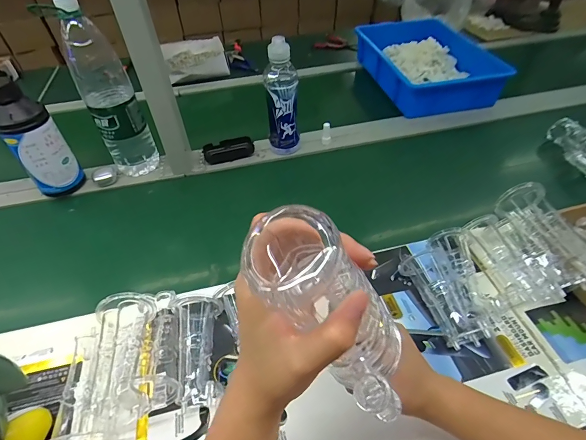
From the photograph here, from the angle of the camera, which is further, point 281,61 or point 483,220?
point 281,61

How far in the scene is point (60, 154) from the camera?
26.12 inches

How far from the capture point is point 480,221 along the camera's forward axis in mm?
530

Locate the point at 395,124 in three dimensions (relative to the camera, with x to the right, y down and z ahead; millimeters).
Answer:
(260, -241, 877)

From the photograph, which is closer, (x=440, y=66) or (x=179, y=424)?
(x=179, y=424)

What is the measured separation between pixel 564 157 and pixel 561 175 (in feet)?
0.132

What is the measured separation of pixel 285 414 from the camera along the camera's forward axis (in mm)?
415

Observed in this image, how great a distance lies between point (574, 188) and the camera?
0.677m

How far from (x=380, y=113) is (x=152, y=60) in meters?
0.691

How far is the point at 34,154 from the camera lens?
627 mm

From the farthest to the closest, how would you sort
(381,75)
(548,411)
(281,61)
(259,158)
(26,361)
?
1. (381,75)
2. (259,158)
3. (281,61)
4. (26,361)
5. (548,411)

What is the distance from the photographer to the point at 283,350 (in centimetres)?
19.2

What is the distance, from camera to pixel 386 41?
42.40 inches

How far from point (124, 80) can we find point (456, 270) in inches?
26.29

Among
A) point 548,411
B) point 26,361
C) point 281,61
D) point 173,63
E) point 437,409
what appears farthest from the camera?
point 173,63

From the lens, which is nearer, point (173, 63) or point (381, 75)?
point (381, 75)

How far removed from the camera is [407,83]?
2.736 feet

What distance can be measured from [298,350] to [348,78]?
1.123 metres

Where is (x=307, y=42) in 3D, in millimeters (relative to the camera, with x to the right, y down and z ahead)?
(51, -602, 1179)

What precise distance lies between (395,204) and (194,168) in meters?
0.580

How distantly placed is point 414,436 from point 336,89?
1058mm

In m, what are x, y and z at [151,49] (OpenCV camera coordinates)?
(-0.228, -0.275, 0.562)

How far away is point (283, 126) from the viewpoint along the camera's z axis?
74.1cm
